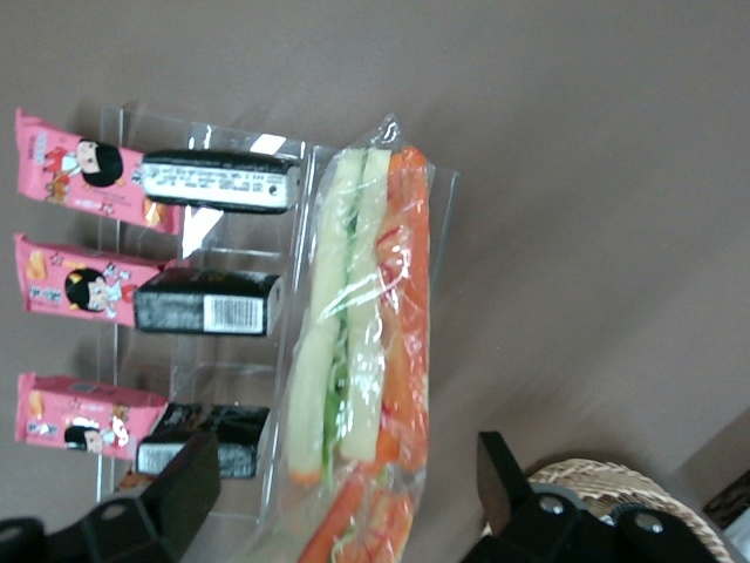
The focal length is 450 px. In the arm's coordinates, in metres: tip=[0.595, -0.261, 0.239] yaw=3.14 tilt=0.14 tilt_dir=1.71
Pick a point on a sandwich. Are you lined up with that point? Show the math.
Sandwich: pixel (358, 364)
Going straight down, the gripper lands at: (354, 403)
Offset right in the image ≈ 0.002 m
Offset up in the image ≈ 0.014 m
Image right, in the arm's axes = (cos(yaw), sin(yaw)) = (cos(3.14), sin(3.14)) = (-1.000, 0.002)
Image up, in the arm's axes = (-sin(yaw), cos(yaw)) = (-0.002, -1.000)
Move = offset right × image right + offset up × image up = 0.002 × (-1.000, 0.002) + 0.014 × (-0.002, -1.000) = (-0.002, -0.014) m
Target = tip + move = (0.595, -0.261) + (-0.002, -0.014) = (0.593, -0.275) m
Distance to move = √((-0.002)² + (-0.014)²) = 0.014 m
Lined up (within 0.02 m)? 0.014 < 0.02, so yes
